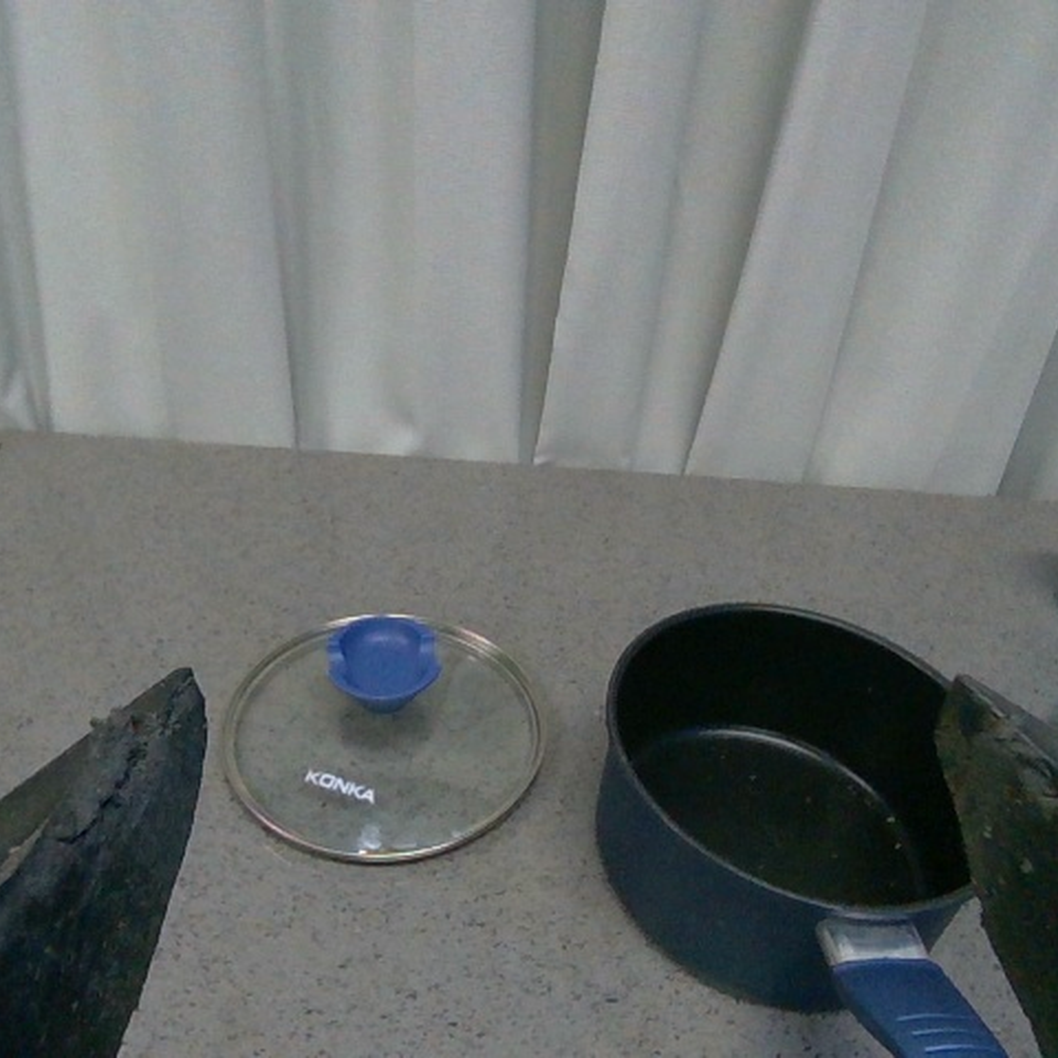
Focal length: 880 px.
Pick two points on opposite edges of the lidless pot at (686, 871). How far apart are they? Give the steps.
Physical span ≈ 18.0 cm
Edges: (748, 604), (809, 1009)
Span in the image = √((809 − 748)² + (1009 − 604)²) = 410 px
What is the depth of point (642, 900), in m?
0.370
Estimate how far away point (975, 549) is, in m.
0.664
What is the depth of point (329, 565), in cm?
59.7
